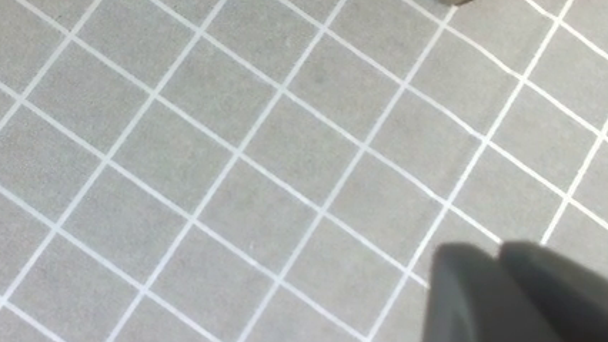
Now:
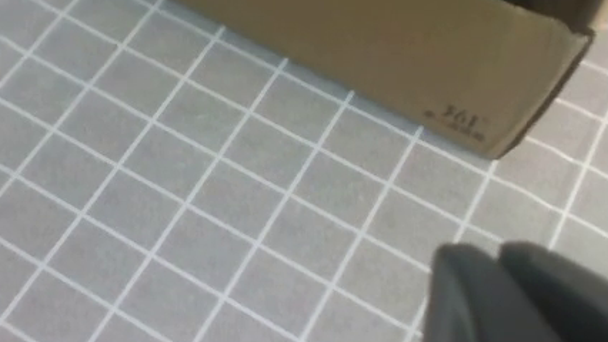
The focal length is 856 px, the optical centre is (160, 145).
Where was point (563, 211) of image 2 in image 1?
[520, 76]
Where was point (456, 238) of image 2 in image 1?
[391, 102]
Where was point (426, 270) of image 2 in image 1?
[352, 140]
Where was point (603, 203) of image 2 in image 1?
[568, 69]
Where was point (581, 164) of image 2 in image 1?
[553, 18]
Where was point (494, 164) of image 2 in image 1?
[452, 11]
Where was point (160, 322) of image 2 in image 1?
[25, 186]
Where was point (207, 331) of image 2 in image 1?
[82, 200]
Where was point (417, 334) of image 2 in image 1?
[328, 215]
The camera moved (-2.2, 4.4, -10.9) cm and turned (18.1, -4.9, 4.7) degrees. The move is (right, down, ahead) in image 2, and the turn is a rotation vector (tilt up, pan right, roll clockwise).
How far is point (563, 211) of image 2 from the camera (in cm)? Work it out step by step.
Same point in image 1: (520, 76)
Lens distortion: small
With the camera's turn undone = (520, 76) rotated by (-18.1, 4.9, -4.7) degrees = (622, 318)
Disparity in y = 318 - 211 = 107 px
Pixels from centre = 318 - 145 = 173 px
Depth = (focal length * move down - pixels from centre * move ahead) / disparity = (856 * 4.4 - 173 * (-10.9)) / 107 = (3766.4 - (-1885.7)) / 107 = 5652.1 / 107 = 52.8 cm
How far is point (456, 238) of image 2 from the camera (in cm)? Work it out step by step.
Same point in image 1: (391, 102)
Lens distortion: small
With the camera's turn undone = (391, 102) rotated by (-18.1, 4.9, -4.7) degrees = (488, 357)
Disparity in y = 357 - 238 = 119 px
Pixels from centre = 357 - 145 = 212 px
Depth = (focal length * move down - pixels from centre * move ahead) / disparity = (856 * 4.4 - 212 * (-10.9)) / 119 = (3766.4 - (-2310.8)) / 119 = 6077.2 / 119 = 51.1 cm
